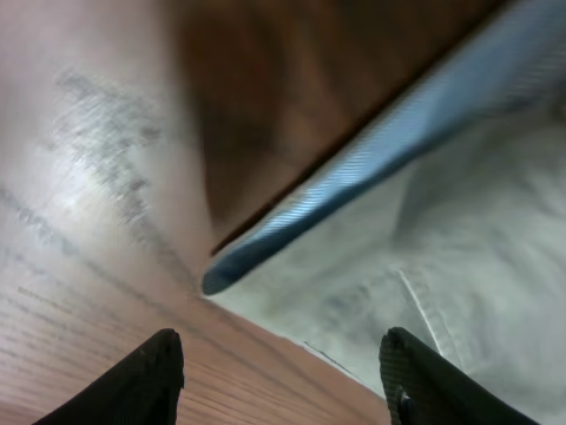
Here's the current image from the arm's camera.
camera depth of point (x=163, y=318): 13.5 centimetres
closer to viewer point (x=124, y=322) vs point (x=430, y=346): Point (x=124, y=322)
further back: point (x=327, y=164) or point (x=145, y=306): Point (x=145, y=306)
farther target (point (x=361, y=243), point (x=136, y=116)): Point (x=361, y=243)
